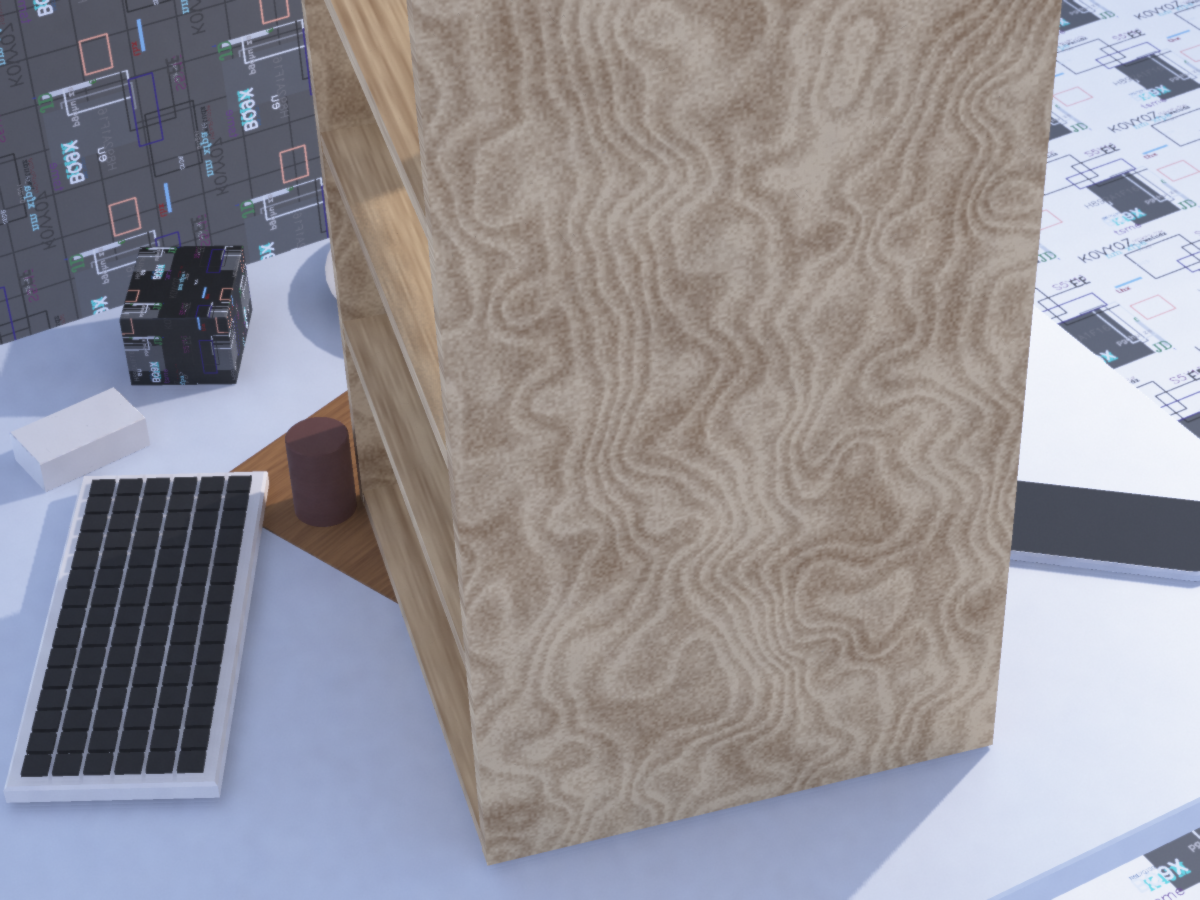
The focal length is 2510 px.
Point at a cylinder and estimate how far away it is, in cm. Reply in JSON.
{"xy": [321, 471], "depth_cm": 169.2}
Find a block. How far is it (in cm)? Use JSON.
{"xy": [79, 439], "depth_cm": 177.0}
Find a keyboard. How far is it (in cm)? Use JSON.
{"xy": [142, 641], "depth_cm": 161.4}
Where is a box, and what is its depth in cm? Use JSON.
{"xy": [186, 315], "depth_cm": 182.3}
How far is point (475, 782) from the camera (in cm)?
151.3
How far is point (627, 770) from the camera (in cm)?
146.3
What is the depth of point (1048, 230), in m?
3.50
